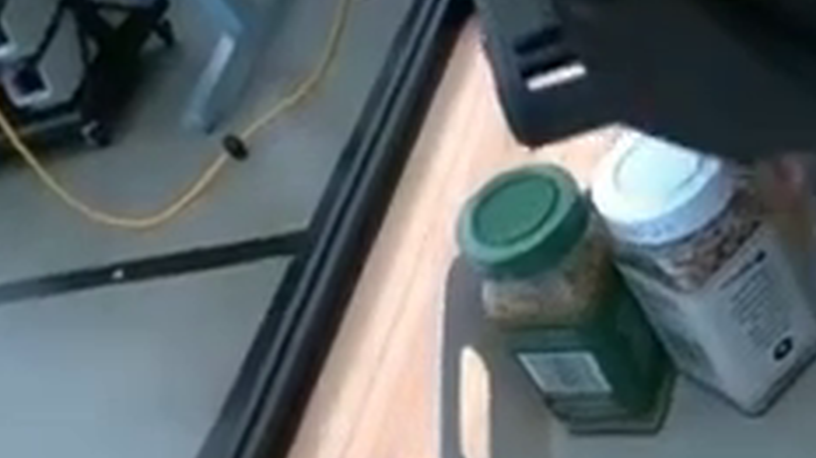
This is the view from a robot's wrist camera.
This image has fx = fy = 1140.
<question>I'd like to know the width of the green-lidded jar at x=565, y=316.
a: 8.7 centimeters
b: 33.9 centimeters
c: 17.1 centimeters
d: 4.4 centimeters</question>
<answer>d: 4.4 centimeters</answer>
